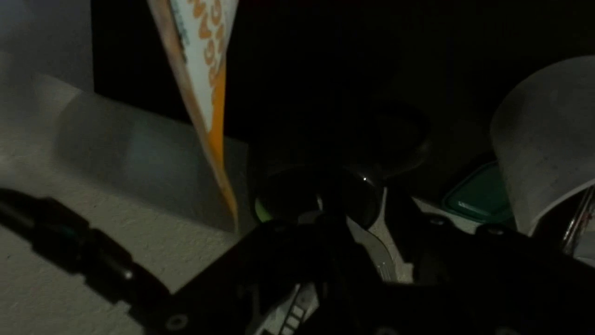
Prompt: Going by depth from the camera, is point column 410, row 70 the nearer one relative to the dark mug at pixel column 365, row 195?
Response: no

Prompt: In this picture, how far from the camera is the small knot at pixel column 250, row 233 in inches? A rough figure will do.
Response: I don't see a small knot.

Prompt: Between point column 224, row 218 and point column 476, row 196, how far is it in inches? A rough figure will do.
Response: Close to 10 inches.

